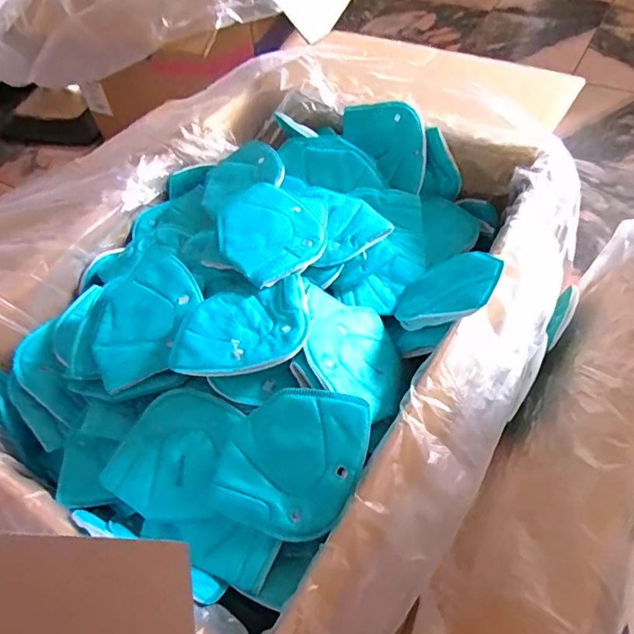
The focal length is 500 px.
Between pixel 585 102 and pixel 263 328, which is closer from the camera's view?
pixel 263 328

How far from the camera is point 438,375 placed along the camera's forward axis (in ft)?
1.372

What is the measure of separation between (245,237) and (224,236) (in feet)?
0.067

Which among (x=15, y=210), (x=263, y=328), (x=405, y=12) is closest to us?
(x=263, y=328)

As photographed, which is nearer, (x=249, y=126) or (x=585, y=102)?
(x=249, y=126)

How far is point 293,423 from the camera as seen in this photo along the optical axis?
0.394 meters

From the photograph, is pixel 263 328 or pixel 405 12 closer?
pixel 263 328

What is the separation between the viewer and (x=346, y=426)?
39.2 cm

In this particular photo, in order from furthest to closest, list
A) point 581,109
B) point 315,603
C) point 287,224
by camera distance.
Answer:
point 581,109 > point 287,224 > point 315,603

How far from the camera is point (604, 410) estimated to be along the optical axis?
0.380 m

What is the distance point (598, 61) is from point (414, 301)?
1535 mm

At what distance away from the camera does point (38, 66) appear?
1.031m

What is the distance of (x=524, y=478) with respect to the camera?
0.427 meters

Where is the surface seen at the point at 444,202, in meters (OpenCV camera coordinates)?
(0.155, -0.140, 0.615)

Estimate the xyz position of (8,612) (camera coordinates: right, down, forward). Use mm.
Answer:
(-153, 146, 250)

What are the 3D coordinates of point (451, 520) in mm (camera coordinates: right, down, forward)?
(100, 153, 378)

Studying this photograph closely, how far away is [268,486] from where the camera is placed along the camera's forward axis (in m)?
0.385

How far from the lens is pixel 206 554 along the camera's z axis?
38.4 cm

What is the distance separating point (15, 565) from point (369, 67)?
0.617 metres

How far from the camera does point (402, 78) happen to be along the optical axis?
0.624m

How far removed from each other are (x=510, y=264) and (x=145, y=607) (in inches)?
16.27

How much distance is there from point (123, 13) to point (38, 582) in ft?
3.329

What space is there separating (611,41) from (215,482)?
75.29 inches
